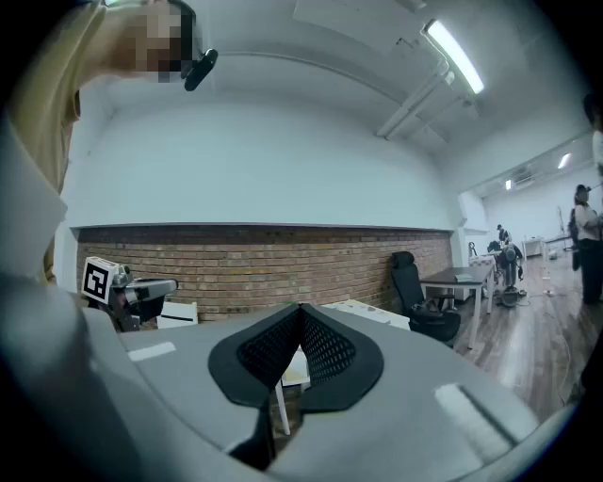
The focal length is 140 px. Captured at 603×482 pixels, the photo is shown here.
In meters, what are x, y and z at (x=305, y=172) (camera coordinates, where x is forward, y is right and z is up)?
(1.130, 0.020, 0.524)

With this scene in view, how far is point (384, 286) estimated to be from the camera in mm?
1335

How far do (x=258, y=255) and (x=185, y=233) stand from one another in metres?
0.624

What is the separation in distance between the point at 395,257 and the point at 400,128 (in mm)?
1689

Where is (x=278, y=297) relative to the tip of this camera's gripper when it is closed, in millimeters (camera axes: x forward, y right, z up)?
(941, -188, -433)

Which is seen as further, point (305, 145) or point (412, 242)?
point (412, 242)

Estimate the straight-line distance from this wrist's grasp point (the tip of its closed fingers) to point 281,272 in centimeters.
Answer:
102.7

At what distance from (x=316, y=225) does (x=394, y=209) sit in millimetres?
951

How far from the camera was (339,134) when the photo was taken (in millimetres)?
1322

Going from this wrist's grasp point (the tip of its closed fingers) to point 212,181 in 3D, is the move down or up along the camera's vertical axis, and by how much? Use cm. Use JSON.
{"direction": "up", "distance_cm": 45.5}

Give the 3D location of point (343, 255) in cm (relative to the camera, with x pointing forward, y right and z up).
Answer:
(126.2, 36.8, -18.8)

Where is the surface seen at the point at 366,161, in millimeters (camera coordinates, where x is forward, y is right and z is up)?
(1361, 680, 800)

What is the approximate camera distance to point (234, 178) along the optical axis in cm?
96.0

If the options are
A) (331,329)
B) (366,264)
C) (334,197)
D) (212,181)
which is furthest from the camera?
(366,264)

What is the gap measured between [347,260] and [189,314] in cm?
135.7

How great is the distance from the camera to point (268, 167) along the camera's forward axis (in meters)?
1.048

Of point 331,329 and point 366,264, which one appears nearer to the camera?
point 331,329

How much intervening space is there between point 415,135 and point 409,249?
74.81 inches

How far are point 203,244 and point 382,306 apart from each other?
1.773 metres

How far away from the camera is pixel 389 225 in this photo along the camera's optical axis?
4.298ft

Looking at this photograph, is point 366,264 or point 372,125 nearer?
point 366,264

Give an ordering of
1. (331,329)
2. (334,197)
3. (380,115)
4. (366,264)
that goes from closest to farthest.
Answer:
(331,329), (334,197), (366,264), (380,115)

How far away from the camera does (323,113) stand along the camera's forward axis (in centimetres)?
131.6

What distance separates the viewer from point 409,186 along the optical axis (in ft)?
5.028

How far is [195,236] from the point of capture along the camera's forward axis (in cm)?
94.9

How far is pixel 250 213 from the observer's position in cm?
96.1

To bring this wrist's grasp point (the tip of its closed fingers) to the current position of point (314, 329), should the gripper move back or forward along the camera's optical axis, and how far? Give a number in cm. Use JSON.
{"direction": "back", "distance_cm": 2.2}
